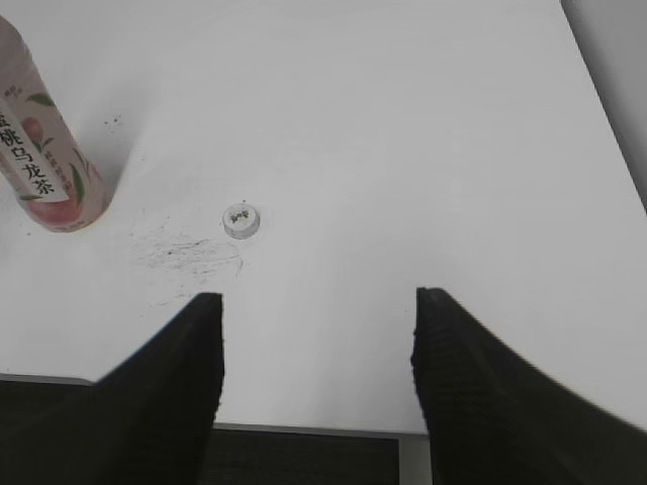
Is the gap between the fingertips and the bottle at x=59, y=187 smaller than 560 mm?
yep
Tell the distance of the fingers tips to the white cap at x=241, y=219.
I'd put it at 310 mm.
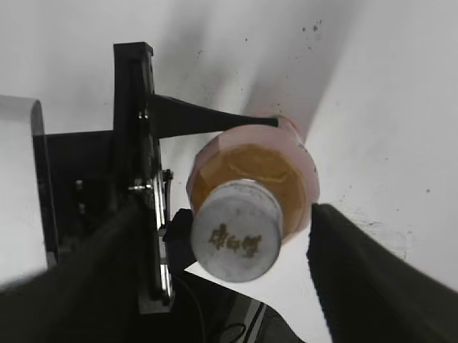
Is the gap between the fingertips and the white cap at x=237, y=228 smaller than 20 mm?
yep
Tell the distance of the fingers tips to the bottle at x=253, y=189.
I'd put it at 17 mm.
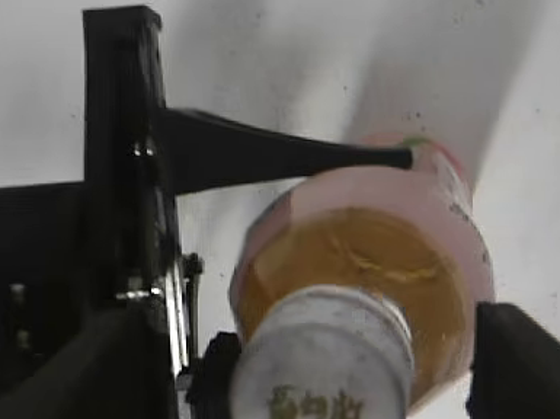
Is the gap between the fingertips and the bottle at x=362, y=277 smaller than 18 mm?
nope
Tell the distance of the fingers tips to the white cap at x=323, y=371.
I'd put it at 6 mm.
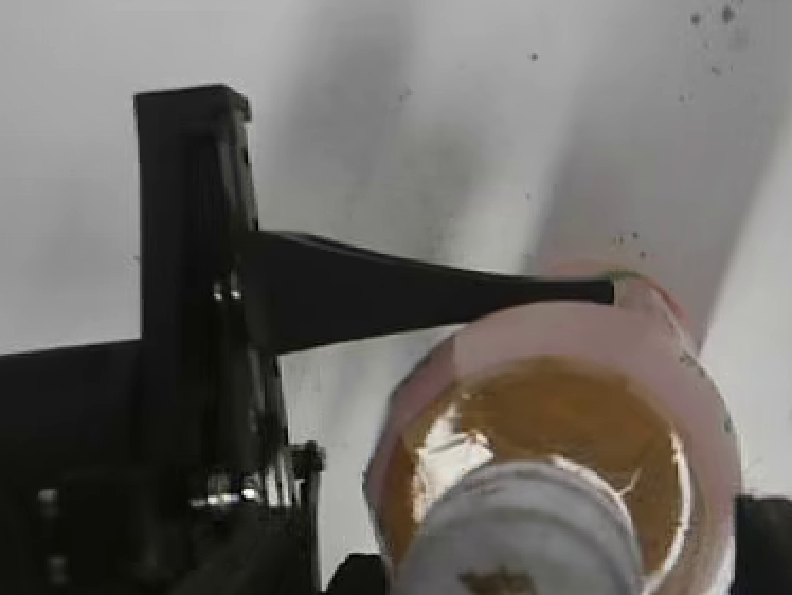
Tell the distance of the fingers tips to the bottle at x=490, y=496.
I'd put it at 10 mm.
